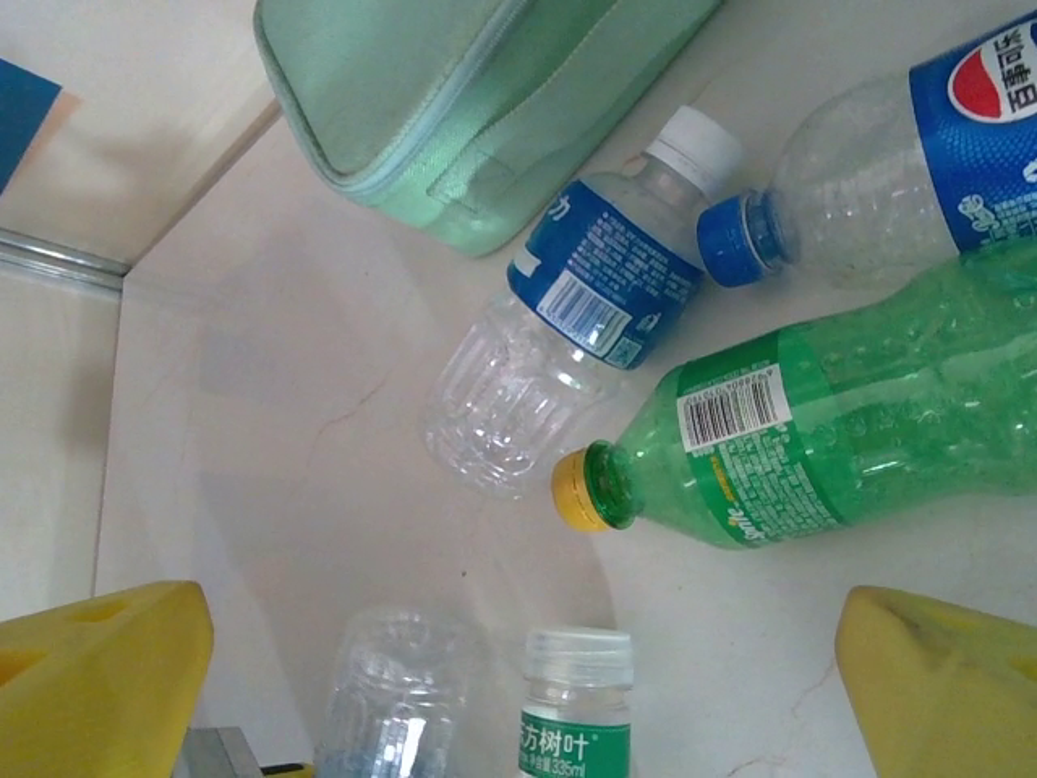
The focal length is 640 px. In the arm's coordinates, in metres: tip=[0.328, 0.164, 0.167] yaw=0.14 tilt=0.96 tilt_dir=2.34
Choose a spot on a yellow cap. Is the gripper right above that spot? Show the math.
Yellow cap: at (576, 490)
Where the gripper would land: (825, 583)
Offset right in the image ≈ -0.066 m
Offset up in the image ≈ 0.032 m
Image right, in the arm's axes = (cos(yaw), sin(yaw)) = (cos(0.14), sin(0.14)) = (0.990, 0.140)
Image up, in the arm's axes = (-sin(yaw), cos(yaw)) = (-0.140, 0.990)
Move = offset right · image right + offset up · image up = -0.066 · (0.990, 0.140) + 0.032 · (-0.140, 0.990) = (-0.070, 0.022) m
New position = tip + move = (0.328, 0.164) + (-0.070, 0.022) = (0.258, 0.186) m
Length of the move = √((-0.070)² + 0.022²) = 0.073 m
Lined up (within 0.02 m)? 0.073 ≥ 0.02, so no
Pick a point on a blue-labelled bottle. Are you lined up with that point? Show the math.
Blue-labelled bottle: at (592, 284)
Where the gripper would land: (825, 583)
Offset right in the image ≈ -0.048 m
Offset up in the image ≈ 0.099 m
Image right, in the arm's axes = (cos(yaw), sin(yaw)) = (cos(0.14), sin(0.14)) = (0.990, 0.140)
Image up, in the arm's axes = (-sin(yaw), cos(yaw)) = (-0.140, 0.990)
Move = offset right · image right + offset up · image up = -0.048 · (0.990, 0.140) + 0.099 · (-0.140, 0.990) = (-0.061, 0.091) m
New position = tip + move = (0.328, 0.164) + (-0.061, 0.091) = (0.267, 0.255) m
Length of the move = √((-0.061)² + 0.091²) = 0.110 m
Lined up (within 0.02 m)? 0.110 ≥ 0.02, so no
